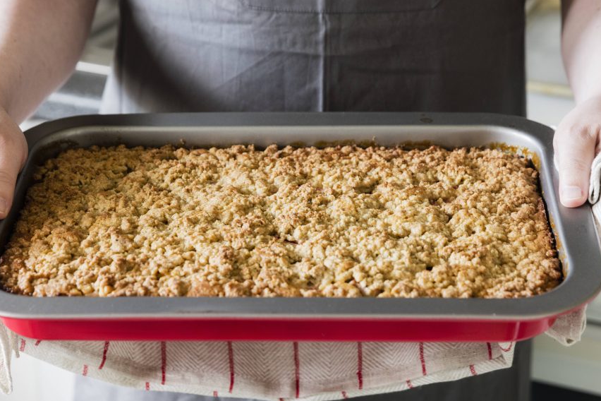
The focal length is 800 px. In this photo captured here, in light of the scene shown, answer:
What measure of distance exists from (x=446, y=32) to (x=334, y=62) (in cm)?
13

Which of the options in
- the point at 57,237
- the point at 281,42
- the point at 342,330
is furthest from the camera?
the point at 281,42

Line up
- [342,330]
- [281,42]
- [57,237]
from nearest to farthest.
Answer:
[342,330], [57,237], [281,42]

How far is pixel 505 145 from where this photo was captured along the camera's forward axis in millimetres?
818

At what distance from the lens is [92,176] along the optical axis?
0.79 meters

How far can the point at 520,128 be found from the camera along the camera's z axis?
81cm

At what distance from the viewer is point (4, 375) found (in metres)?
0.65

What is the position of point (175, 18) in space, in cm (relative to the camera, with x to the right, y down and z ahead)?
(-14, -21, 90)

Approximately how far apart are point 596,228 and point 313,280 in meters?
0.24

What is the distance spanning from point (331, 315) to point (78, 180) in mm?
337

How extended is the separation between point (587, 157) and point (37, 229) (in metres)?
0.49

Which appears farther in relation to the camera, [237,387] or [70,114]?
[70,114]

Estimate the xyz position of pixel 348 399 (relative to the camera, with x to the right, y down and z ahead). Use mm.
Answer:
(55, 229, 918)

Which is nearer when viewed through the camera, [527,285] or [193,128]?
[527,285]

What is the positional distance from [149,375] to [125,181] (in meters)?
0.19

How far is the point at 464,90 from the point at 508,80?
68mm

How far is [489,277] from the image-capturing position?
2.18ft

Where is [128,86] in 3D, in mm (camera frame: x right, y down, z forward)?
(-208, -137, 955)

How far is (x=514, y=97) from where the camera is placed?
97 centimetres

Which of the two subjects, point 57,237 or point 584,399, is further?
point 584,399

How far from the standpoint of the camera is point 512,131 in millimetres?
811

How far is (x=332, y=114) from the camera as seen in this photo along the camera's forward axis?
0.82 meters

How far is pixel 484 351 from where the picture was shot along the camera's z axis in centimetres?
69
